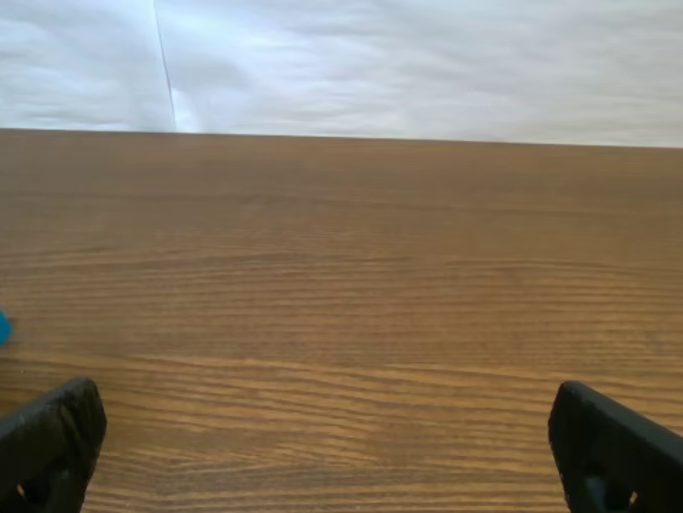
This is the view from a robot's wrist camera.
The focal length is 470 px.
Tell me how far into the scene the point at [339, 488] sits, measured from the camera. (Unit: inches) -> 9.7
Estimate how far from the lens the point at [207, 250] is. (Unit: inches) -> 16.2
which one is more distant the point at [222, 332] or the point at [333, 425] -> point at [222, 332]
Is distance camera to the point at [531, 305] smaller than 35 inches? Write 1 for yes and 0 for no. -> 1
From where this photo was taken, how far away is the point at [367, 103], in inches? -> 23.4
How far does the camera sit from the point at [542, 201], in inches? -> 19.5
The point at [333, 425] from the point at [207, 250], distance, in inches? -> 8.1
